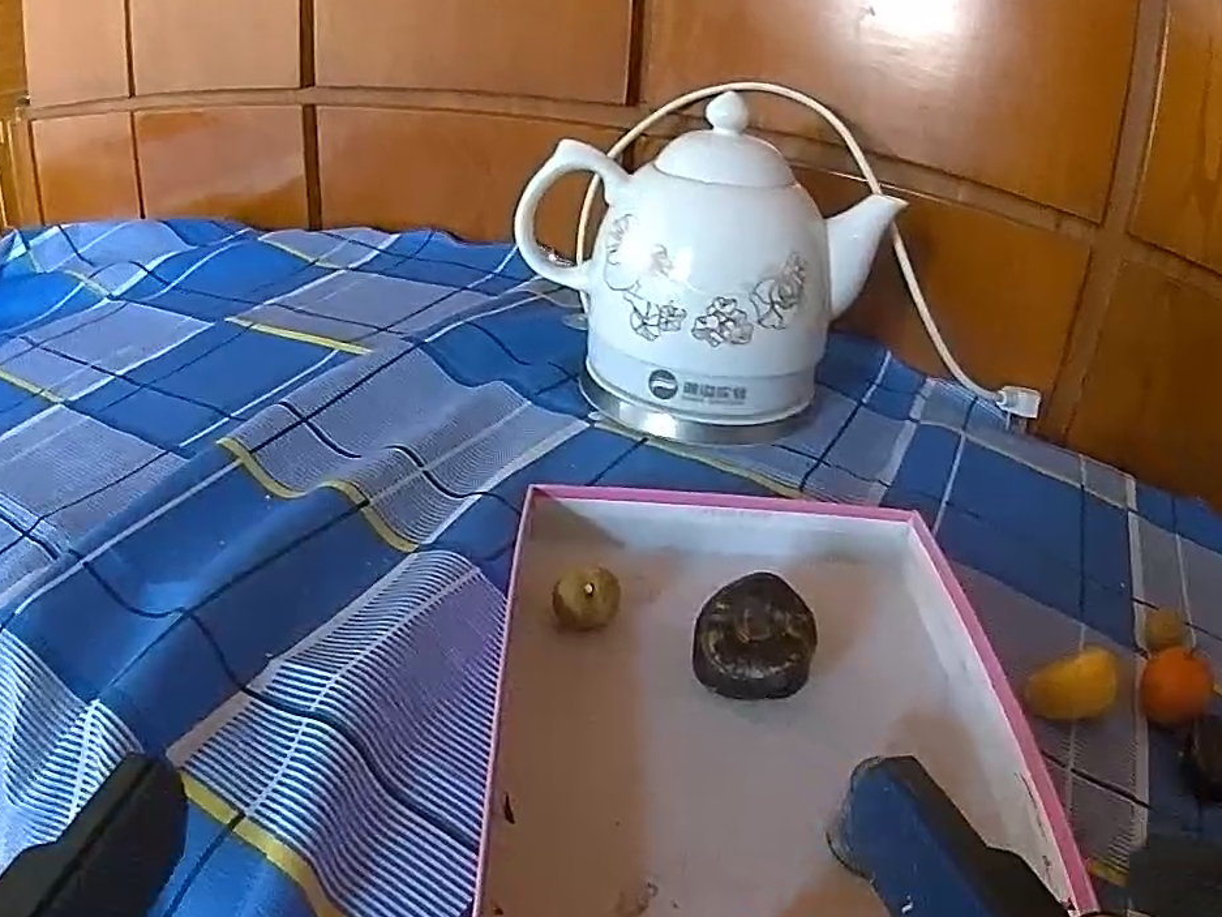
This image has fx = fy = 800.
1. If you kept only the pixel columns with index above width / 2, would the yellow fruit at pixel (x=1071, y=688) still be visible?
yes
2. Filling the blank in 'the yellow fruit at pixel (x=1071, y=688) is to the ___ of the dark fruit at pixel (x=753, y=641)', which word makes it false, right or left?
left
